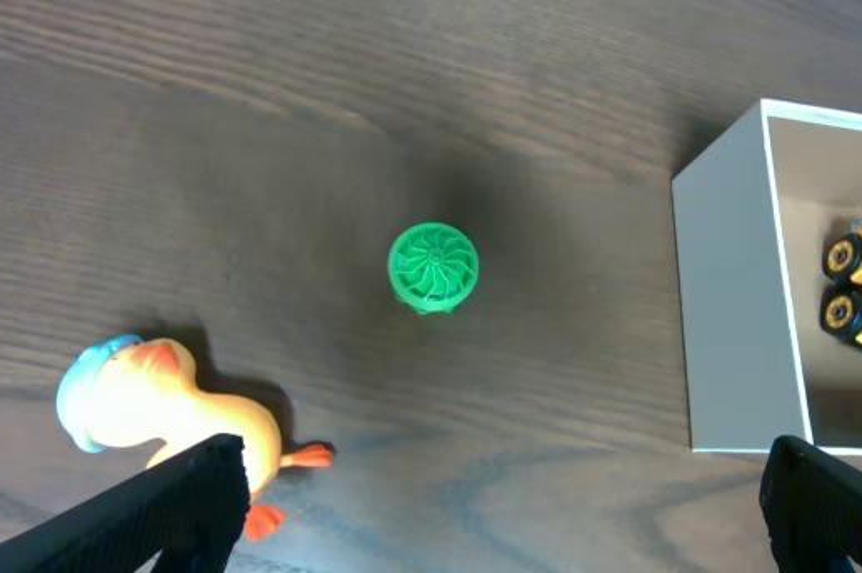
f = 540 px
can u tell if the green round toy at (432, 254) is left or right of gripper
Left

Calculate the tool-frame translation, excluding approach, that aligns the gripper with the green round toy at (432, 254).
Left 0.04 metres / down 0.05 metres

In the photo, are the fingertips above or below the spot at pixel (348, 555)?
Above

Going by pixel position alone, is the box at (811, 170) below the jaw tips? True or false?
False

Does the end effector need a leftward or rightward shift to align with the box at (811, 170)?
Right

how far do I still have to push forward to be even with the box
About 0.28 metres

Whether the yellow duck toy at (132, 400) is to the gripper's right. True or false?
False

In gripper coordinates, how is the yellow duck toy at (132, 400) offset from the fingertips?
Left 0.16 metres / down 0.09 metres / forward 0.12 metres

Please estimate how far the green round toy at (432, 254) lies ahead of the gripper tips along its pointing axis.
About 0.21 metres

